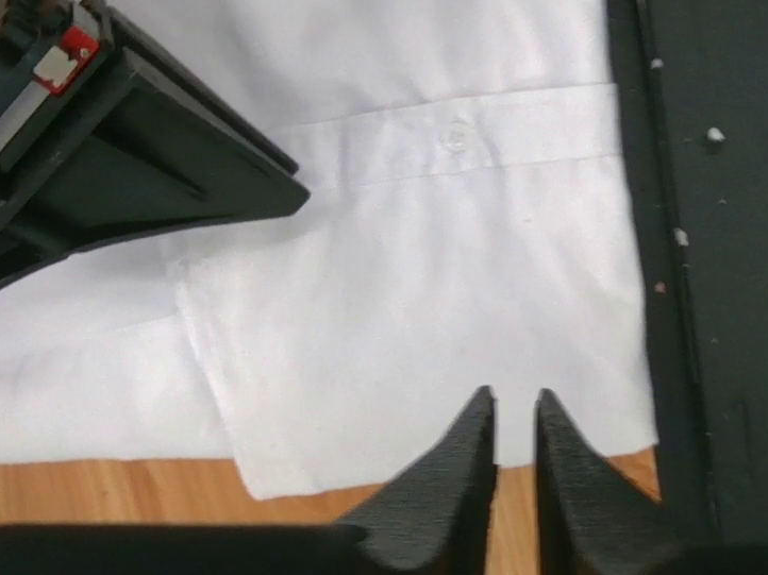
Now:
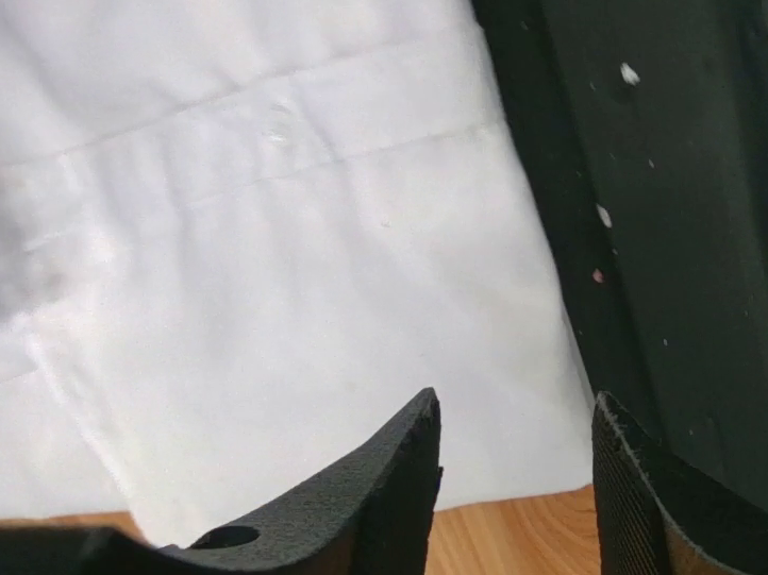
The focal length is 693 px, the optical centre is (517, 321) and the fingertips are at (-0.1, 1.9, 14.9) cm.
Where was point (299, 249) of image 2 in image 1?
[448, 233]
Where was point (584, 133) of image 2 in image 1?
[678, 173]
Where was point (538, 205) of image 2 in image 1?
[635, 223]
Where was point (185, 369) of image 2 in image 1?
[314, 326]
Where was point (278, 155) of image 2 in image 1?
[448, 157]
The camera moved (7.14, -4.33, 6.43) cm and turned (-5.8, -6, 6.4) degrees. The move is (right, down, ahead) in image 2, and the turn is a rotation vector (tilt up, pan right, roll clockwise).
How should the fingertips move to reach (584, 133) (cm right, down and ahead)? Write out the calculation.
In image 1: (678, 173)
Lens distortion: small
Without the rotation = (678, 173) rotated by (5.8, 6, -6.4) degrees = (740, 70)
Disparity in x = 740 - 584 = 156 px
Pixels from centre = 740 - 517 = 223 px
Depth = (focal length * move right - pixels from centre * move ahead) / disparity = (693 * 7.14 - 223 * 6.43) / 156 = (4948.02 - 1433.89) / 156 = 3514.13 / 156 = 22.5 cm
Right of the camera = (x - centre x) * depth / focal length = (584 - 517) * 22.5 / 693 = 2.2 cm
Down from the camera = (y - centre y) * depth / focal length = (133 - 321) * 22.5 / 693 = -6.1 cm
Offset = (right, down, depth) - fingertips = (2.2, -6.1, 22.5) - (-0.1, 1.9, 14.9) = (2.3, -8.0, 7.6) cm
Would closing now pinch that exact spot? no
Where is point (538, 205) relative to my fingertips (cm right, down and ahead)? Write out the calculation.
In image 1: (635, 223)
Lens distortion: small
Without the rotation = (635, 223) rotated by (5.8, 6, -6.4) degrees = (698, 130)
Disparity in x = 698 - 538 = 160 px
Pixels from centre = 698 - 517 = 181 px
Depth = (focal length * move right - pixels from centre * move ahead) / disparity = (693 * 7.14 - 181 * 6.43) / 160 = (4948.02 - 1163.83) / 160 = 3784.19 / 160 = 23.7 cm
Right of the camera = (x - centre x) * depth / focal length = (538 - 517) * 23.7 / 693 = 0.7 cm
Down from the camera = (y - centre y) * depth / focal length = (205 - 321) * 23.7 / 693 = -4.0 cm
Offset = (right, down, depth) - fingertips = (0.7, -4.0, 23.7) - (-0.1, 1.9, 14.9) = (0.8, -5.9, 8.8) cm
Would closing now pinch that exact spot? no
